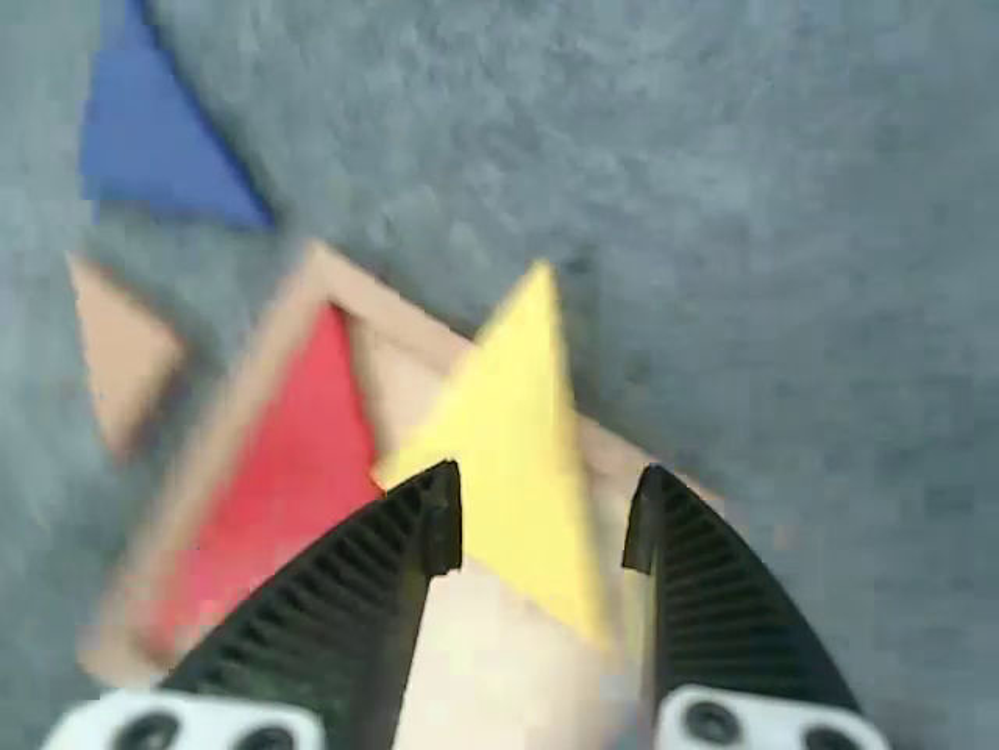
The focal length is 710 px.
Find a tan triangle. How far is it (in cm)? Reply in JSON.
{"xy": [133, 352], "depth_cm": 20.2}
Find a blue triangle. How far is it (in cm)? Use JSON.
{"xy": [150, 149], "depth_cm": 20.5}
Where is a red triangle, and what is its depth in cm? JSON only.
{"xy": [300, 480], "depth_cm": 20.1}
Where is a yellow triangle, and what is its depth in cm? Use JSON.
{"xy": [504, 417], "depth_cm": 19.2}
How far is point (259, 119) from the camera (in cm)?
21.5
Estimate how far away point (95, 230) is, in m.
0.211
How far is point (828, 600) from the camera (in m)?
0.199
